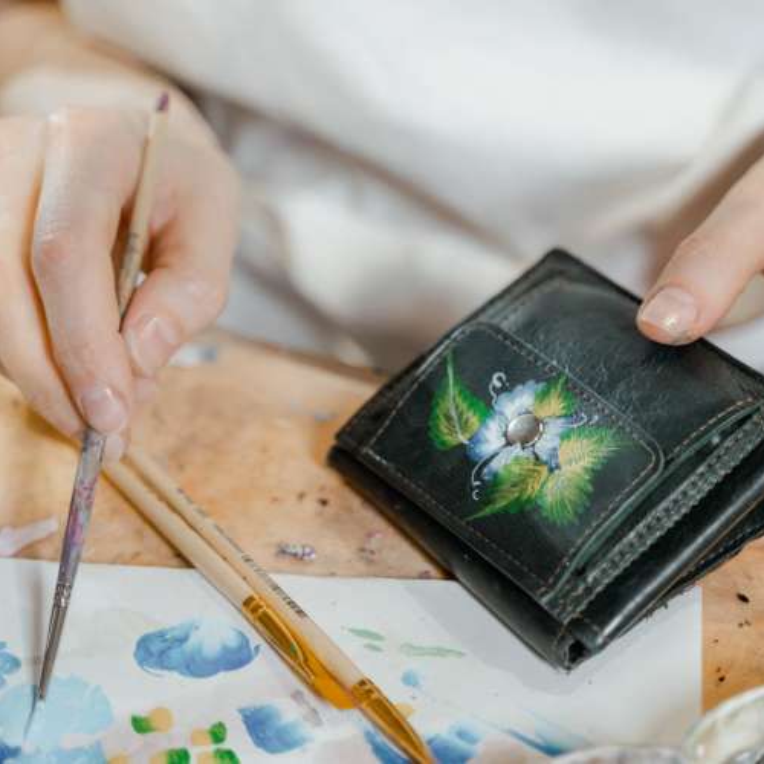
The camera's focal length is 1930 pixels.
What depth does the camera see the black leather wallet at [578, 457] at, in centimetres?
about 49.4 cm
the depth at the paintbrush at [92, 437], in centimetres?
about 52.0 cm
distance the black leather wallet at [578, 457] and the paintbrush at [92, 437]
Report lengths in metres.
about 0.133 m
